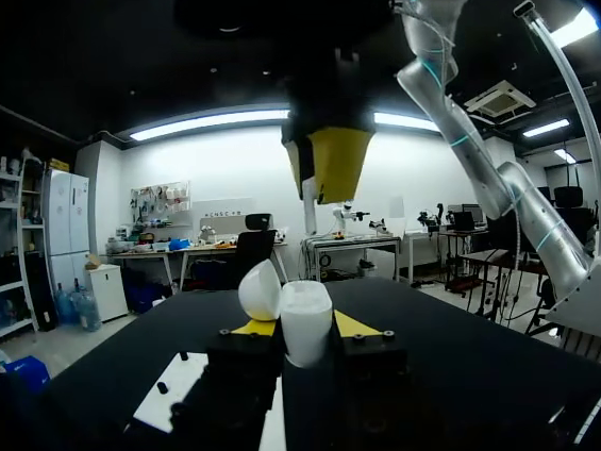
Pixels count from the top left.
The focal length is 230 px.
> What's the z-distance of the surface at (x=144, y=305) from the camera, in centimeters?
208.2 cm
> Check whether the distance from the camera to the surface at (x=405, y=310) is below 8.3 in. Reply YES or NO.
NO
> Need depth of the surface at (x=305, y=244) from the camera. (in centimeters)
263.8 cm
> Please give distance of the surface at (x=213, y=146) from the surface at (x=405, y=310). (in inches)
132.5 in
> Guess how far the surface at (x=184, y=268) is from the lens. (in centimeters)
243.3 cm
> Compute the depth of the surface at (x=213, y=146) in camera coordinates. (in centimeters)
306.3 cm
